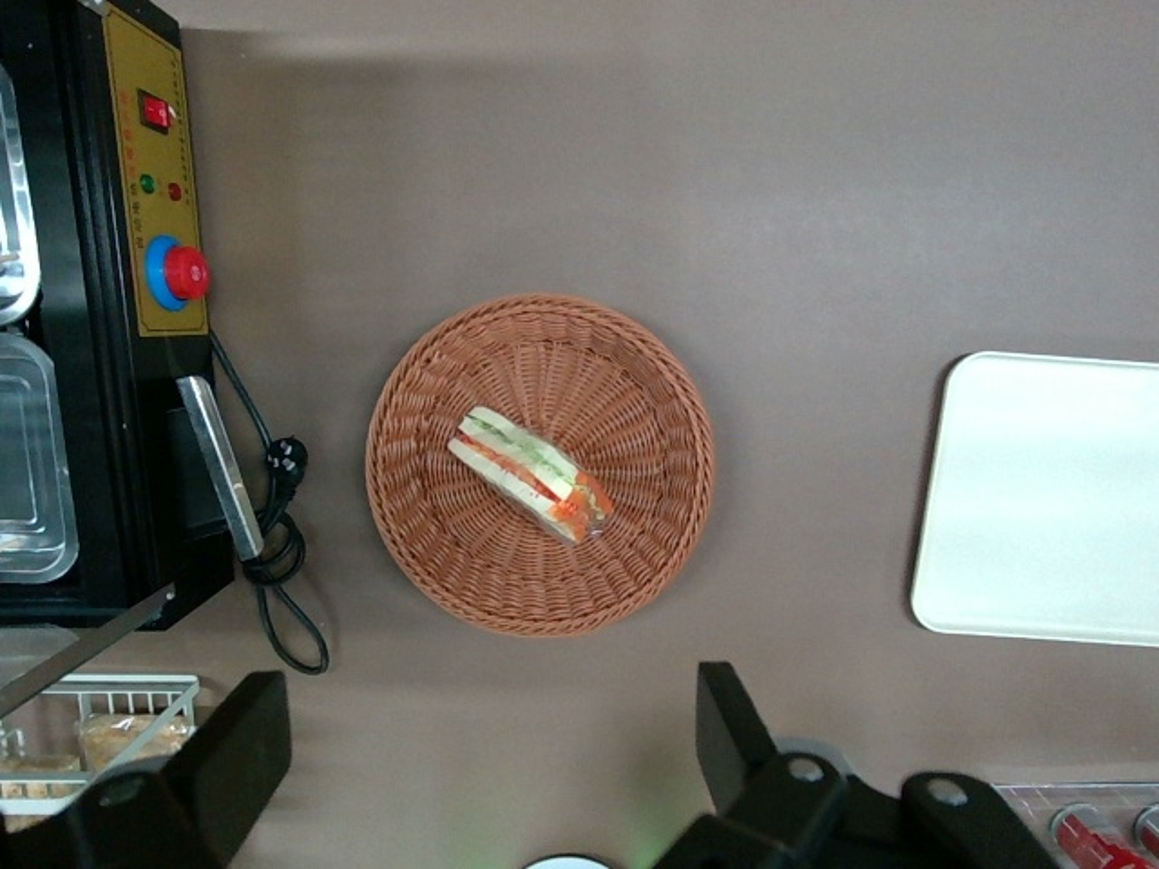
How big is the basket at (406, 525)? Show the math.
Actual span ≈ 29.2 cm
Edge pixels: (366, 466), (714, 466)
Apparent span = 714 - 366 = 348 px
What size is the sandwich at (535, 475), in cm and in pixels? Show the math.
Actual span ≈ 14.8 cm
Edge pixels: (462, 419), (599, 525)
Apparent span = √((599 - 462)² + (525 - 419)²) = 173 px
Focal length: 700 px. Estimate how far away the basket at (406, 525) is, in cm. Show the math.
Depth = focal length × actual span / apparent span = 700 × 29.2 / 348 = 58.7 cm
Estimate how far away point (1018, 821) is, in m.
0.095
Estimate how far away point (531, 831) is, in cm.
70.8
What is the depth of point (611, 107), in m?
0.588
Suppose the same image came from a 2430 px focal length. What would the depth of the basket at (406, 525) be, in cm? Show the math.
Depth = focal length × actual span / apparent span = 2430 × 29.2 / 348 = 203.9 cm
